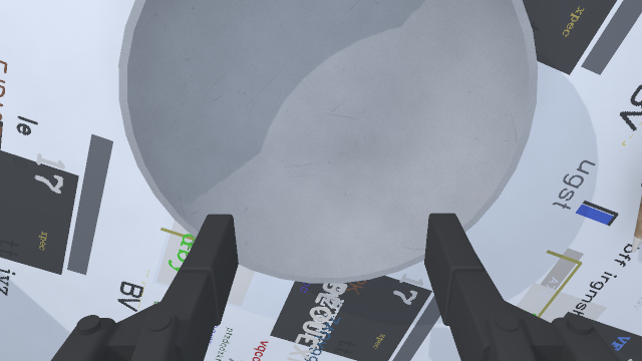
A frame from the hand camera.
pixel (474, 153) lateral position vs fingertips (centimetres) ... right by 6.0
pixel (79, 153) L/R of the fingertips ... left
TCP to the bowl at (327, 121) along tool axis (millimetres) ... 71
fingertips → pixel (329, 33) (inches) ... 3.5
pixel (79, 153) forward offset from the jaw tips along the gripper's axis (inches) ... 2.9
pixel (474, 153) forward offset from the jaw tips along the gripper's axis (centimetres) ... 5.4
